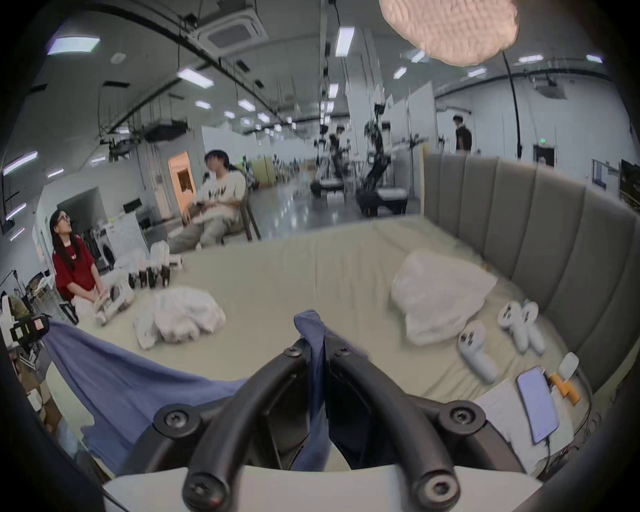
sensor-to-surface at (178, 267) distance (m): 0.855
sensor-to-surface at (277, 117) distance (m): 5.873
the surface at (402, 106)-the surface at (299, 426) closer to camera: surface at (299, 426)
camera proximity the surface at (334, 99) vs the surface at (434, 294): surface at (434, 294)
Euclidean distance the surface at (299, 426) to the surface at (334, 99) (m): 7.633
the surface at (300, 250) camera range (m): 0.823
